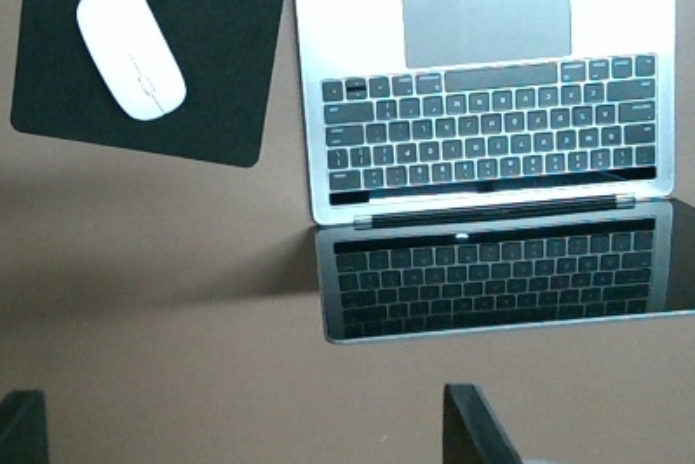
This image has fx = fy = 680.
[request] Along the gripper's pointing direction, how far is the fingertip plane from the laptop at (488, 88), in m?
[reply] 0.39 m
[request] Does the end effector have to travel left to line up with the laptop at (488, 88)? Write 1 for yes and 0 for no.
[reply] 0
[request] Figure out if the end effector must move up or down in its own image frame to point at the laptop at (488, 88).
[reply] Up
